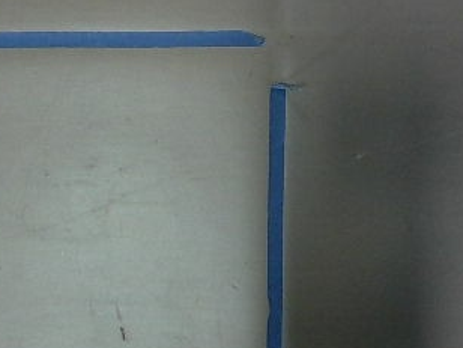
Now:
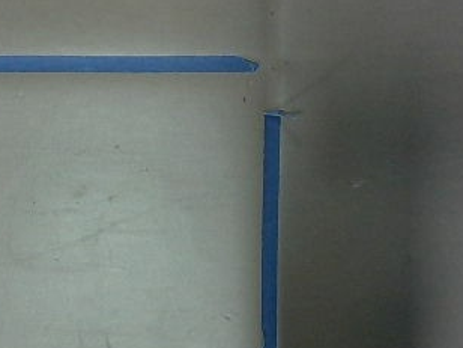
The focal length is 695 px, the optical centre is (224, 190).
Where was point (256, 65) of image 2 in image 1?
[262, 40]
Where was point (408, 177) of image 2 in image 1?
[409, 148]
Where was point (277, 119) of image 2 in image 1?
[282, 92]
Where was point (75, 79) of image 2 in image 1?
[87, 54]
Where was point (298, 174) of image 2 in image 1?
[303, 145]
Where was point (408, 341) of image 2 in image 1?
[410, 309]
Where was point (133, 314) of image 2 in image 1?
[142, 283]
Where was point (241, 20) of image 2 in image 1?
out of view
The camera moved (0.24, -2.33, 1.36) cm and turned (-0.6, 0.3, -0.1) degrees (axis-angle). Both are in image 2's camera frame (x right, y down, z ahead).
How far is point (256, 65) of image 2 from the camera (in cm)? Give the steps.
Match in image 1: (262, 40)
Lens distortion: small
Corrected for the turn = (262, 40) rotated by (0.6, -0.3, 0.1) degrees = (259, 32)
Parallax in y = 32 − 65 = -33 px
Pixels from centre = 32 − 190 = -158 px
Depth = (focal length × move down − pixels from centre × move ahead) / parallax = (695 × (-2.33) − (-158) × 1.36) / (-33) = (-1619.35 − (-214.88)) / (-33) = -1404.47 / (-33) = 42.6 cm
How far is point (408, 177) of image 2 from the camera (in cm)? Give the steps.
Match in image 1: (409, 148)
Lens distortion: small
Corrected for the turn = (409, 148) rotated by (0.6, -0.3, 0.1) degrees = (405, 141)
Parallax in y = 141 − 177 = -36 px
Pixels from centre = 141 − 190 = -49 px
Depth = (focal length × move down − pixels from centre × move ahead) / parallax = (695 × (-2.33) − (-49) × 1.36) / (-36) = (-1619.35 − (-66.64)) / (-36) = -1552.71 / (-36) = 43.1 cm
